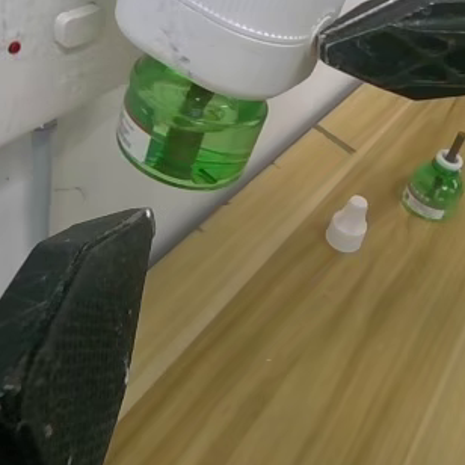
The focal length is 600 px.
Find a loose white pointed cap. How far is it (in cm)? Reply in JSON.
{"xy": [347, 224], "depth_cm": 41.9}
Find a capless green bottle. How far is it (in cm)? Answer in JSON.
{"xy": [437, 186], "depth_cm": 46.5}
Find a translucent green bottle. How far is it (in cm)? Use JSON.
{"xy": [192, 123], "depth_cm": 15.5}
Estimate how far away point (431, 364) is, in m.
0.370
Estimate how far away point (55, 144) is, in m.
0.239
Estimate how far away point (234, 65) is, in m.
0.132
